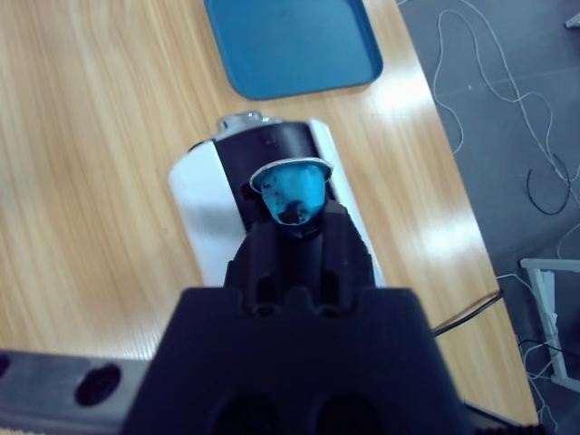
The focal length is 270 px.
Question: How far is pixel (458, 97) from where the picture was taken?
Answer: 1.501 m.

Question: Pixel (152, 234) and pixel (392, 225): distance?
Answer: 0.320 m.

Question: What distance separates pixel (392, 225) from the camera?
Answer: 0.399 m.

